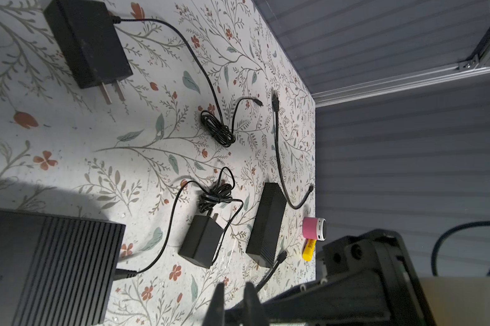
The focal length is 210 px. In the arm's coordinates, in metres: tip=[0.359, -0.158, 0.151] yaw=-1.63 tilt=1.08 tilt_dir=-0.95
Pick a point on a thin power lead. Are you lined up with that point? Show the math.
Thin power lead: at (125, 274)
Going straight down, the gripper lands at: (109, 260)
Error right in the image ≈ 0.018 m
Error up in the image ≈ -0.016 m
Image right, in the arm's axes = (cos(yaw), sin(yaw)) = (cos(-1.63), sin(-1.63)) = (-0.059, -0.998)
Image up, in the arm's axes = (-sin(yaw), cos(yaw)) = (0.998, -0.059)
Move = error right × image right + error up × image up = 0.018 × (-0.059, -0.998) + (-0.016) × (0.998, -0.059) = (-0.017, -0.017) m
Target = tip + move = (0.359, -0.158) + (-0.017, -0.017) = (0.342, -0.175) m
Distance to move = √((-0.017)² + (-0.017)²) = 0.024 m
Lined up (within 0.02 m)? 0.024 ≥ 0.02, so no
